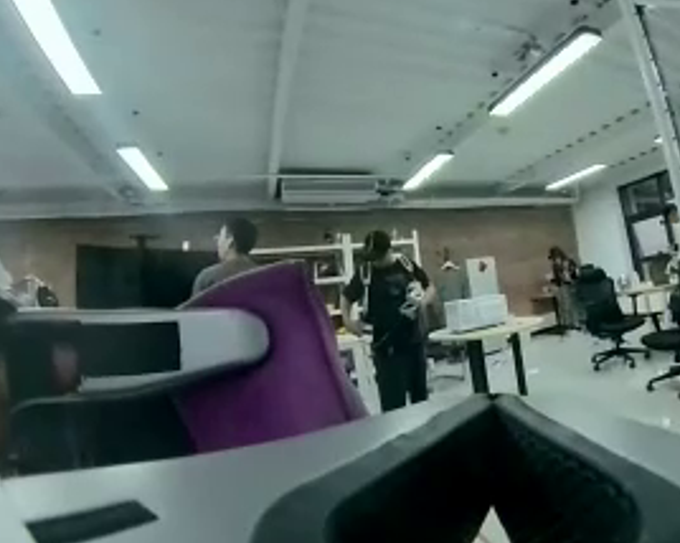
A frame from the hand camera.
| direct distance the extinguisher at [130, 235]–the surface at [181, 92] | no extinguisher in view |
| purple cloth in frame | yes |
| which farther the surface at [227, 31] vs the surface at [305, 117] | the surface at [305, 117] |
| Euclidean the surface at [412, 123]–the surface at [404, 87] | 0.69m |
